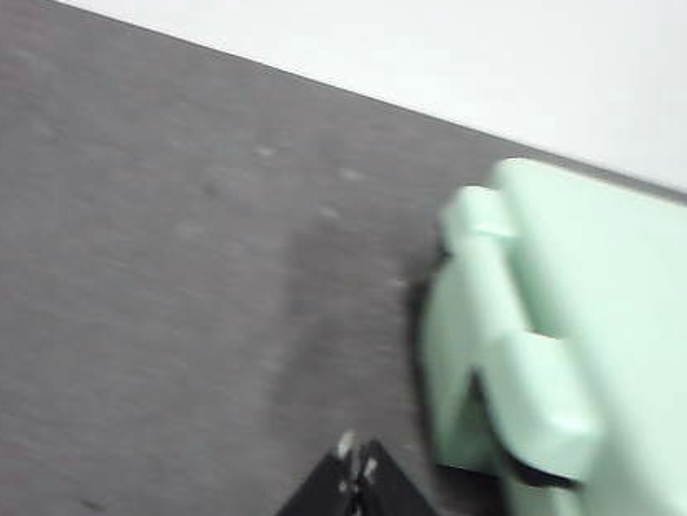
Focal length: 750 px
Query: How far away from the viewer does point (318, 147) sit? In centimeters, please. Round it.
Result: 57cm
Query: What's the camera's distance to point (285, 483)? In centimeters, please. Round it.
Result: 28cm
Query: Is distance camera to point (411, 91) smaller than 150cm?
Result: yes
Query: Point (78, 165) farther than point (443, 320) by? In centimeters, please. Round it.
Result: 10cm
